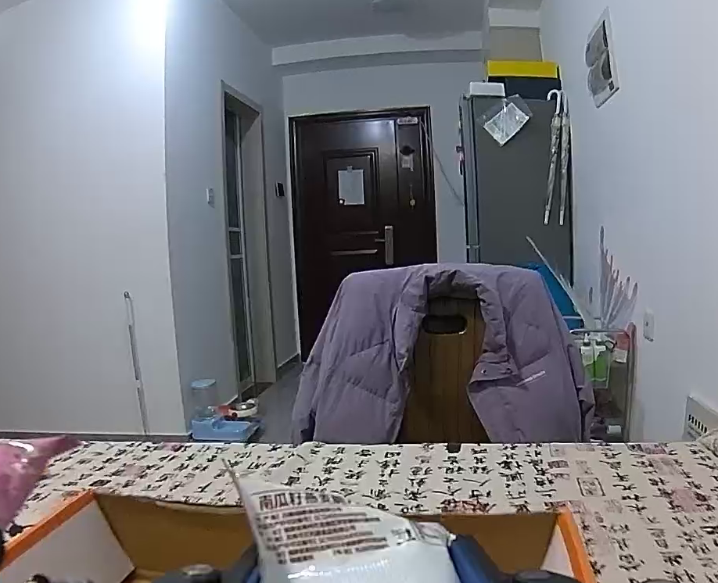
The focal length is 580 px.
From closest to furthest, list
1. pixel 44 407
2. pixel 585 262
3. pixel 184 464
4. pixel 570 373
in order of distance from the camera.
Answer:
pixel 184 464
pixel 570 373
pixel 585 262
pixel 44 407

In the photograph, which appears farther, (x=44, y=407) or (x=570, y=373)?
(x=44, y=407)

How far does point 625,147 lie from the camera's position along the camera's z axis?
1.939 meters

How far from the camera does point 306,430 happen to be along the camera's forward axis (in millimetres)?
1246

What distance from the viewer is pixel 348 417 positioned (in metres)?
1.178

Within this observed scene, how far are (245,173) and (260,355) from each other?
4.288 ft

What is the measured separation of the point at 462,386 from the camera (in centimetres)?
116.5

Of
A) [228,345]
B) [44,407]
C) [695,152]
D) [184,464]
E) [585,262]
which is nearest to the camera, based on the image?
[184,464]

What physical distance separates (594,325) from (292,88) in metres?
3.503

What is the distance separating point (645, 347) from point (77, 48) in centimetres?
305.0

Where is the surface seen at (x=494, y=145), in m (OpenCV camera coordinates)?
(0.699, -0.787, 2.956)

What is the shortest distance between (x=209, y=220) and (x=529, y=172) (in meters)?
1.782

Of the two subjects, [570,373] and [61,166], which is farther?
[61,166]

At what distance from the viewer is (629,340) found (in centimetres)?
189.3

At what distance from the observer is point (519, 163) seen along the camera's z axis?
9.656 ft

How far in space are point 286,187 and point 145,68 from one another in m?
2.190

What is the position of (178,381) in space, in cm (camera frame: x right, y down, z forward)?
(-89.5, 42.6, 277.0)

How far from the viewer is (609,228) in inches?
86.81

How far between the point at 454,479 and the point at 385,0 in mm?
3877

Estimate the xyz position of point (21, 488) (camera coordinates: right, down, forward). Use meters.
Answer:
(-0.110, 0.058, 0.157)

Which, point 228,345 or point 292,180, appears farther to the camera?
point 292,180

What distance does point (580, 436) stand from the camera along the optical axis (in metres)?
1.126

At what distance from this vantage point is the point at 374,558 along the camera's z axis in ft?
0.376
